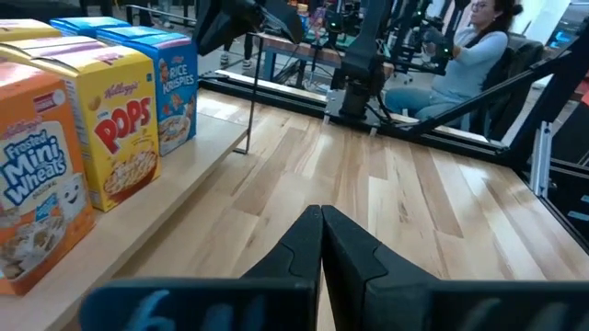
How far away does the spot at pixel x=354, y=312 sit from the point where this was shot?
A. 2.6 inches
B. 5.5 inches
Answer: A
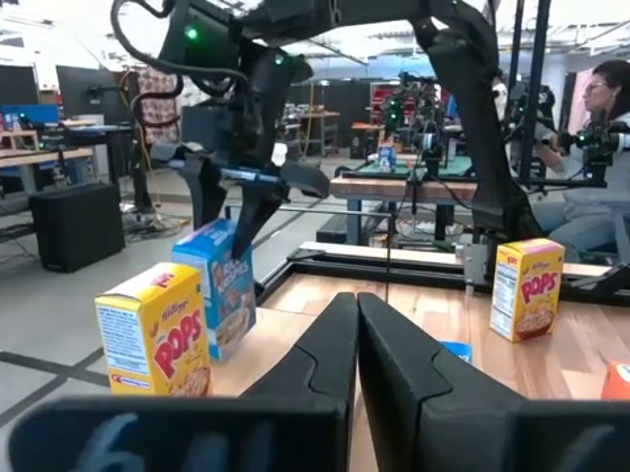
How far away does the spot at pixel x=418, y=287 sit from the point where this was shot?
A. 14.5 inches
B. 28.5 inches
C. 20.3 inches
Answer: B
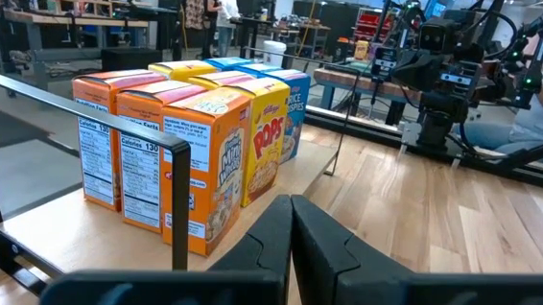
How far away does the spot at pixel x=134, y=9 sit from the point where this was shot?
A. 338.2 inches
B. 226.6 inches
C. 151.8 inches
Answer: C
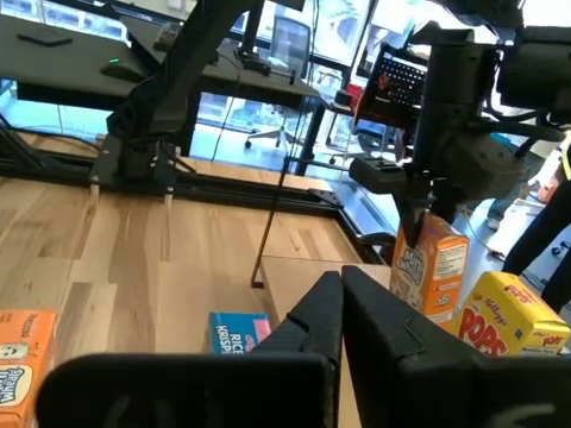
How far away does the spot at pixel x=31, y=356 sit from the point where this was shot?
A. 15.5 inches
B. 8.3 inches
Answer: B
